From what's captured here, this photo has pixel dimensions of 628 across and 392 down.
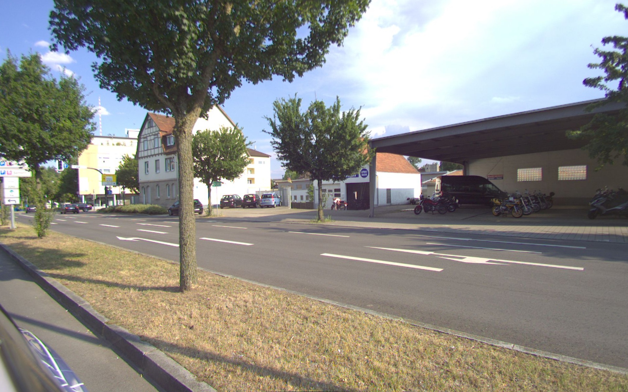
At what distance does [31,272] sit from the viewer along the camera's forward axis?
6303mm

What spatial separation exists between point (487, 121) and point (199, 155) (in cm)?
2218

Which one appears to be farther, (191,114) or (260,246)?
(260,246)

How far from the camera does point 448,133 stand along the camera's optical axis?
17.7m

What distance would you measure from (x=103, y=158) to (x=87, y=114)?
212 ft

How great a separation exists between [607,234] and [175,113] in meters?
14.2

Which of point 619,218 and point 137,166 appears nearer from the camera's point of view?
point 619,218

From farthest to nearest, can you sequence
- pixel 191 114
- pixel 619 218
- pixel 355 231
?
pixel 619 218, pixel 355 231, pixel 191 114

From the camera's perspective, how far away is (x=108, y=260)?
7346 millimetres

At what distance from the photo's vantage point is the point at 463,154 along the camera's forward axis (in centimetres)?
2828

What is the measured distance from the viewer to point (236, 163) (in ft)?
83.4

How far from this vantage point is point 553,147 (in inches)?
1080

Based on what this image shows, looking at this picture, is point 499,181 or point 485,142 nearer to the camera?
point 485,142

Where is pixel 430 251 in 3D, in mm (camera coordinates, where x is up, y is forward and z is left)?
(-1481, 8767, -3275)

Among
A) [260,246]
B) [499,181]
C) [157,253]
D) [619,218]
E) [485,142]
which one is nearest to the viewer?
[157,253]

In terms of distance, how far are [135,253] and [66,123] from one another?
567cm

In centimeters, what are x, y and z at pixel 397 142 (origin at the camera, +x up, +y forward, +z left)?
(307, 1952, -529)

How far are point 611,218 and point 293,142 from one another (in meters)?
16.2

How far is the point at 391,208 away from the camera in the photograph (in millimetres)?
29385

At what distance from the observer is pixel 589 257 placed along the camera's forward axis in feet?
24.7

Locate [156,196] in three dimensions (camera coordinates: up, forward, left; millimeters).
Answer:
(-246, 40058, 18796)

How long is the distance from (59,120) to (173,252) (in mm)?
6535

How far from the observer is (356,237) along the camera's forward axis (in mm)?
12262
